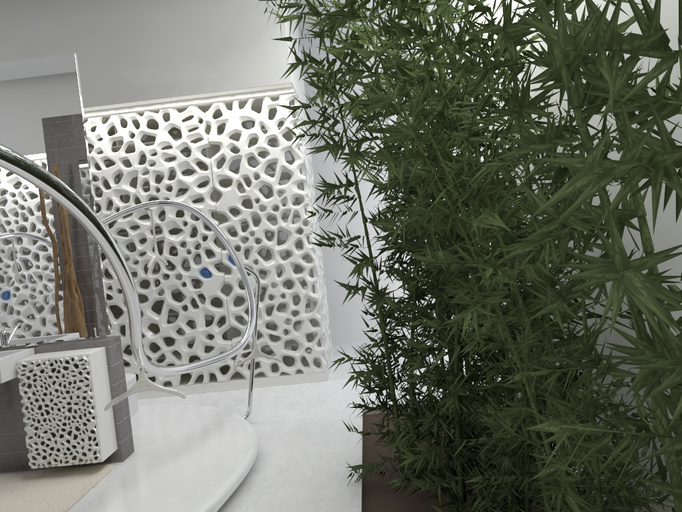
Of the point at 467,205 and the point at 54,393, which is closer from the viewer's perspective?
the point at 467,205

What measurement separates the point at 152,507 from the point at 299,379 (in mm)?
3180

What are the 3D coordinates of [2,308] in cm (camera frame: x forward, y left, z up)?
(420, 241, -37)

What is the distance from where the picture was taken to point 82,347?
405 centimetres

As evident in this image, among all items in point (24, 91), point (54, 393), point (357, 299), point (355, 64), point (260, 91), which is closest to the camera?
point (355, 64)

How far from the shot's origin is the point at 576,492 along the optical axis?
1.67 metres

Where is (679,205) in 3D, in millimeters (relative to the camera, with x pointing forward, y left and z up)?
(1265, -724, 108)

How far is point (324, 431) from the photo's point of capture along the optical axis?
186 inches

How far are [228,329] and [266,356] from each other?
5.15 ft

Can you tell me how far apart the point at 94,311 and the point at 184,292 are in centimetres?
225

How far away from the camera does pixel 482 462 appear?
2995 millimetres

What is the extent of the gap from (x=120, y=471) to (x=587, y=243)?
3552 mm

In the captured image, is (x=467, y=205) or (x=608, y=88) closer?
(x=608, y=88)

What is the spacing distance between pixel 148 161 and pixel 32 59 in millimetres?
2296

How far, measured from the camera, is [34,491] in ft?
12.0

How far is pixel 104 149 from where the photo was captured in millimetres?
6397

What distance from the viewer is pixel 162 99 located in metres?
6.17

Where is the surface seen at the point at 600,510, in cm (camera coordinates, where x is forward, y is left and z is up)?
(163, -71, -70)

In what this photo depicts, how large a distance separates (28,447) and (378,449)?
2.36 meters

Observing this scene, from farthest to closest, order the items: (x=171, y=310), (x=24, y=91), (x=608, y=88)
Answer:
1. (x=171, y=310)
2. (x=24, y=91)
3. (x=608, y=88)

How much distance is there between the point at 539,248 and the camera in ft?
4.68

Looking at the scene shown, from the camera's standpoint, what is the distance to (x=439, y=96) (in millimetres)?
2228

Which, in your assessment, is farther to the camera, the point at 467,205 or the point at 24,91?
the point at 24,91
